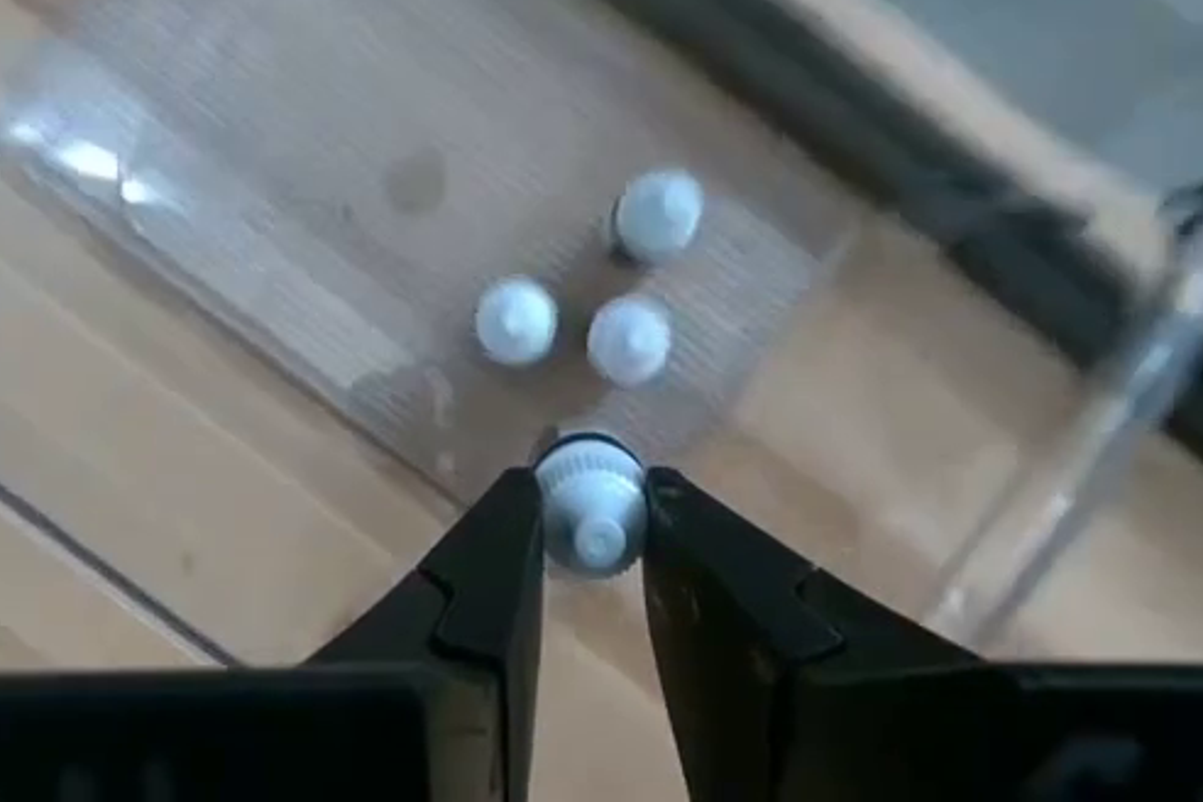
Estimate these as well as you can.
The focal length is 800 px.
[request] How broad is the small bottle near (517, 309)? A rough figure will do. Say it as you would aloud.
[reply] Two centimetres.
